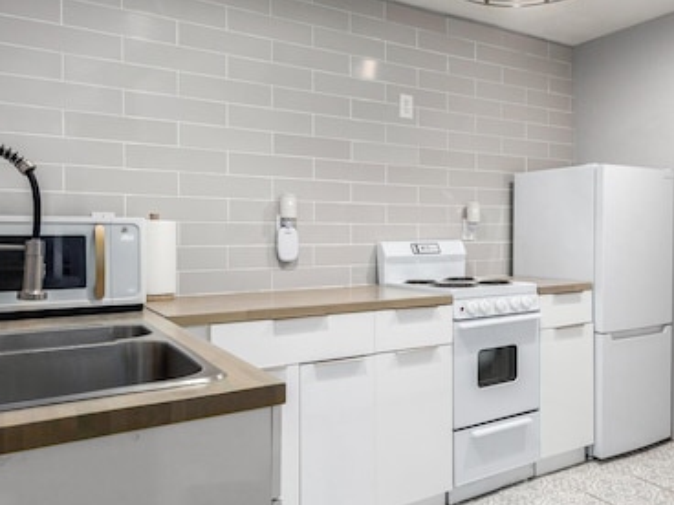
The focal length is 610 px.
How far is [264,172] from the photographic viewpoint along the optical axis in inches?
108

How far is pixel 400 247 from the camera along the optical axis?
3004 mm

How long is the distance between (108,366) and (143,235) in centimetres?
70

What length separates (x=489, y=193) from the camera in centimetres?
336

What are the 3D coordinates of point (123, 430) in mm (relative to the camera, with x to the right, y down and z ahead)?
(-316, 268, 974)

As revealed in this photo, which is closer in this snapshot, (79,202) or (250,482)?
(250,482)

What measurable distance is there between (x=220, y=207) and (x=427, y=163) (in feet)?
3.71

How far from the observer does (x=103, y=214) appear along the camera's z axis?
7.44 ft

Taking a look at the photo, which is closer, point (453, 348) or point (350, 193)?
point (453, 348)

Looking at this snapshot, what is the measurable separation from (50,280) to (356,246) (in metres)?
1.36

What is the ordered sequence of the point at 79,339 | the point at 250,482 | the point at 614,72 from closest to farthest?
the point at 250,482 < the point at 79,339 < the point at 614,72

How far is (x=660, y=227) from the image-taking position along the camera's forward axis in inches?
119

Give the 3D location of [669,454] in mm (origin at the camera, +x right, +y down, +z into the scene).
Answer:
(1711, 1041, 2976)

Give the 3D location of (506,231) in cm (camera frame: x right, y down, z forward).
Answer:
(99, -12, 343)

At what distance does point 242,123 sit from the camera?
2.69m

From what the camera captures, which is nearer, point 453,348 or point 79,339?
point 79,339

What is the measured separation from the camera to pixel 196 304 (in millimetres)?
2309

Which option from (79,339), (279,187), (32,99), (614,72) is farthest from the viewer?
(614,72)

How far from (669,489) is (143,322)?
232 cm

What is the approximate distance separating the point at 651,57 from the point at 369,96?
1.63m

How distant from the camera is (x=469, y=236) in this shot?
3309mm

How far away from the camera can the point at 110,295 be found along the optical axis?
214 cm

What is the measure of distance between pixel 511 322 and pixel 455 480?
703mm
